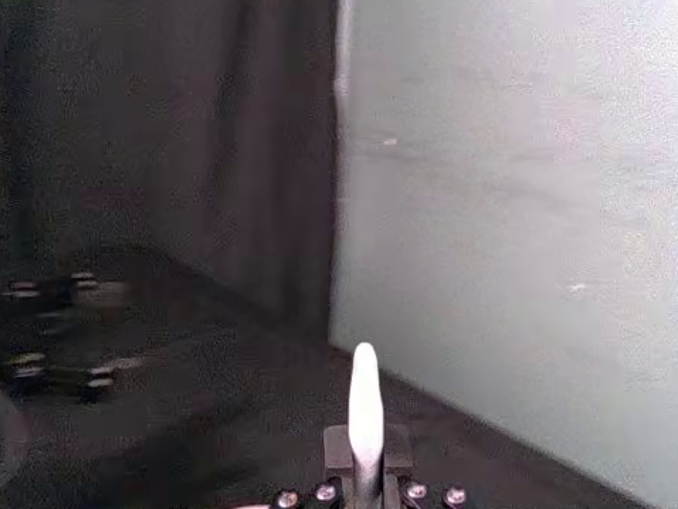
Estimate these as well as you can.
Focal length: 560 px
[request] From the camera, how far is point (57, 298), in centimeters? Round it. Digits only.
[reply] 41
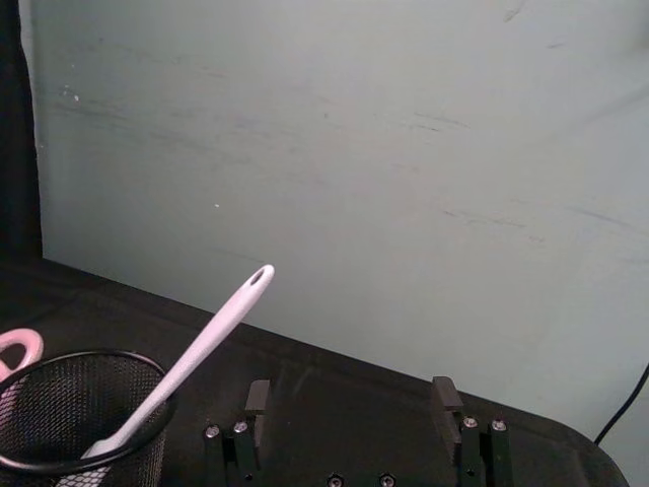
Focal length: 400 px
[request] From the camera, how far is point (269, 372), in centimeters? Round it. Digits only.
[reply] 41
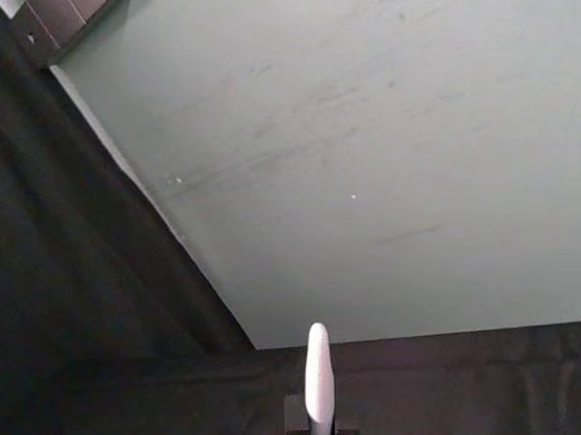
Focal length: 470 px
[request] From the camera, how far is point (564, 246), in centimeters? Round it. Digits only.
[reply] 66
